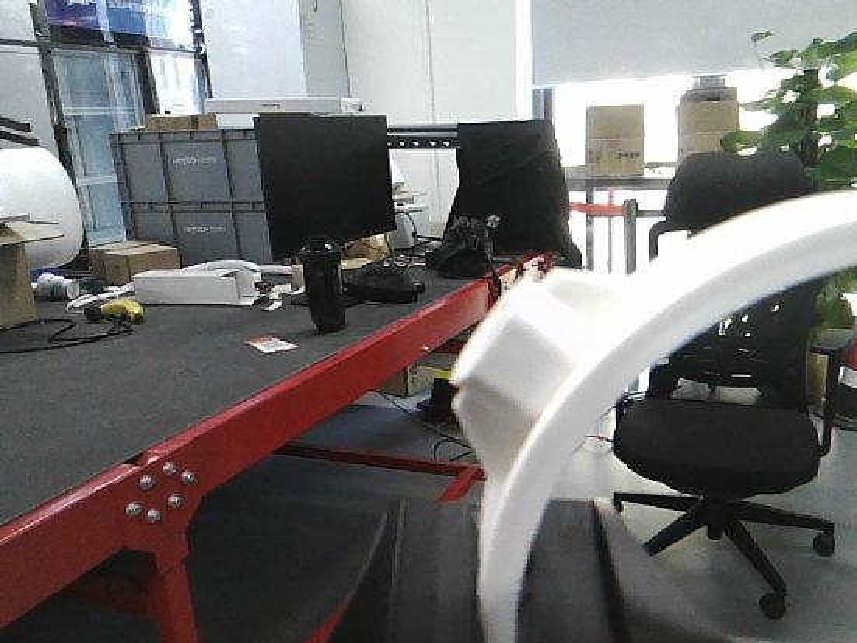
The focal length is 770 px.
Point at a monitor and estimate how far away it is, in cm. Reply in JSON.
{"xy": [322, 164], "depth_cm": 187.2}
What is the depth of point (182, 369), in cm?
146.9
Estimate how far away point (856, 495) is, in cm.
245.6
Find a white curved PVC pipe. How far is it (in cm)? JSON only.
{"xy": [568, 338], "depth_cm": 8.9}
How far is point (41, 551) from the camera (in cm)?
90.9
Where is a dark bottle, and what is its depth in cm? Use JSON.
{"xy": [319, 252], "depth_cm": 161.2}
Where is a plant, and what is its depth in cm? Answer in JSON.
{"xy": [837, 128], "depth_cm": 291.2}
